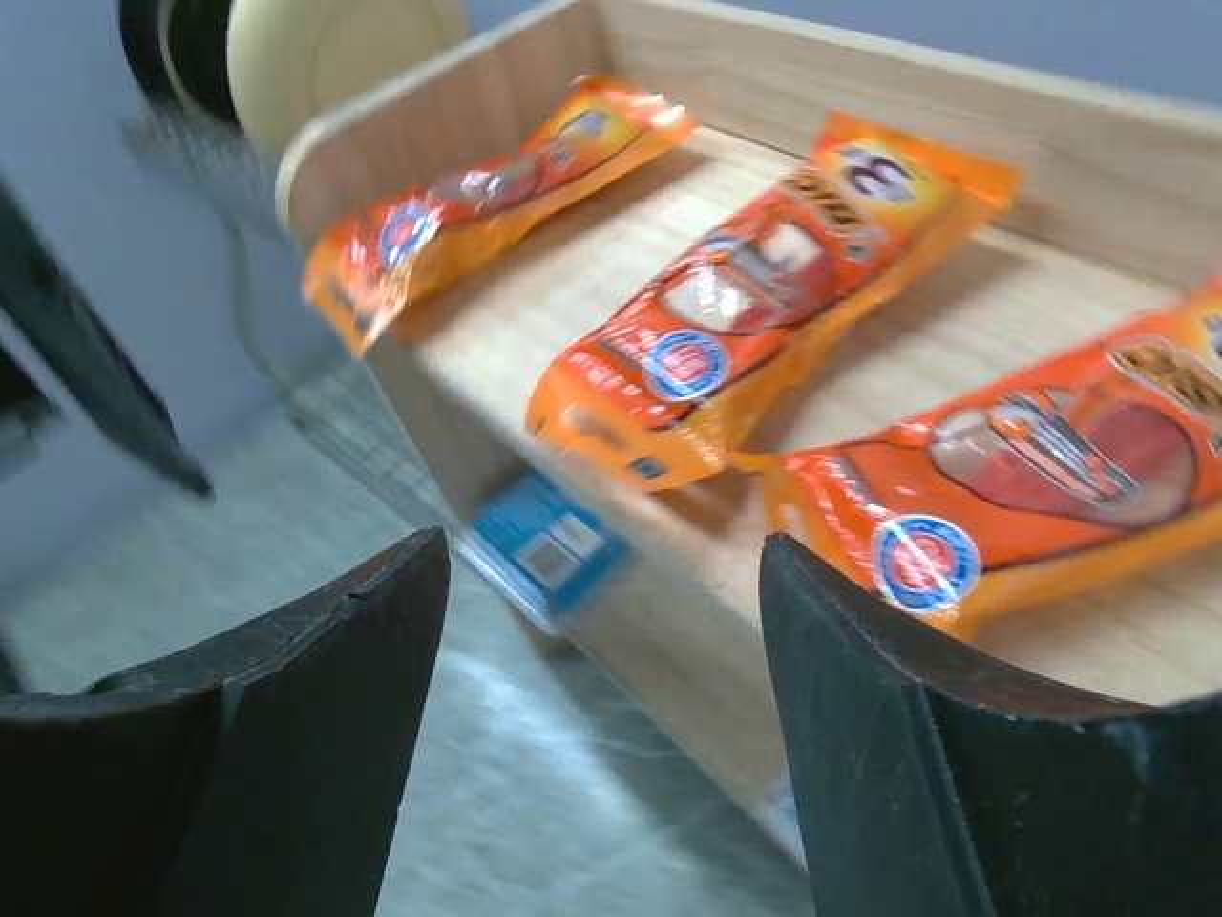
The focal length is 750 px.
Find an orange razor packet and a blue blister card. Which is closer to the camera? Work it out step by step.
Orange razor packet: pixel (659, 392), depth ≈ 22.9 cm
Blue blister card: pixel (541, 545), depth ≈ 46.2 cm
Compare the depths: 22.9 < 46.2
Closer to the camera: orange razor packet
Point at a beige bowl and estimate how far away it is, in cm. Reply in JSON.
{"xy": [302, 56], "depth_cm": 48.1}
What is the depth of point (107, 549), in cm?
84.5
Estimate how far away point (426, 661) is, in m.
0.134
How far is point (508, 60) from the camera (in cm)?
35.8
